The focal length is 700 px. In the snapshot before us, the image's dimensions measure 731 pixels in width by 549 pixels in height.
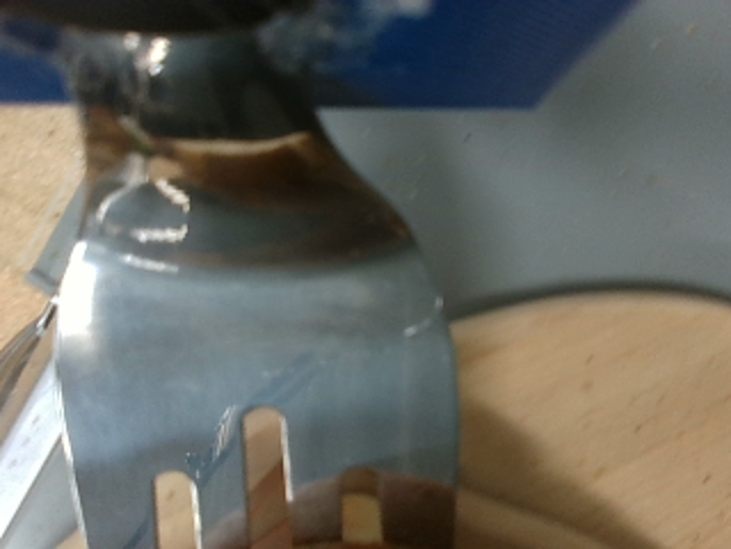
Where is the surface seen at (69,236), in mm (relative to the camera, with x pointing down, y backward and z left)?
(-15, -308, 134)

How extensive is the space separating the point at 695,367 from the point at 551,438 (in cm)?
3.0

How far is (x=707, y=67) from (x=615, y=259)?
0.134 feet

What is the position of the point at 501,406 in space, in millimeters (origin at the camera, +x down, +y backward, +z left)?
(24, -126, -23)

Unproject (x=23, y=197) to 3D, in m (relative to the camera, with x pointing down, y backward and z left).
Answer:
(-0.038, -0.367, 0.183)

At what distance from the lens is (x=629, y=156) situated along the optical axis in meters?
0.14

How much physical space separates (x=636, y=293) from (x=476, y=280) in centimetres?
3.3

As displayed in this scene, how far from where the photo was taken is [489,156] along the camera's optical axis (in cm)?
13.5

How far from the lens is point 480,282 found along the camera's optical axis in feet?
0.46

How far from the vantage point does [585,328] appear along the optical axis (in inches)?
4.97

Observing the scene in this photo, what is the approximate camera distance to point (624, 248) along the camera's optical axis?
14.1cm

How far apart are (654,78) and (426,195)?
0.162 feet

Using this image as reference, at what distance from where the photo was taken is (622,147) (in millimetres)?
138

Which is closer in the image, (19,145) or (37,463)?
(37,463)

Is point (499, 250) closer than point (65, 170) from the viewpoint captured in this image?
Yes

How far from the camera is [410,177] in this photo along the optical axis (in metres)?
0.13

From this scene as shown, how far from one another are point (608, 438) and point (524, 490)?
18mm

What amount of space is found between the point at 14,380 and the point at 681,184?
0.14 metres

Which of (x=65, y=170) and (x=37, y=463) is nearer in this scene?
(x=37, y=463)

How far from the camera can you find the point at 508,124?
0.13 m

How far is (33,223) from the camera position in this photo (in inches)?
14.52
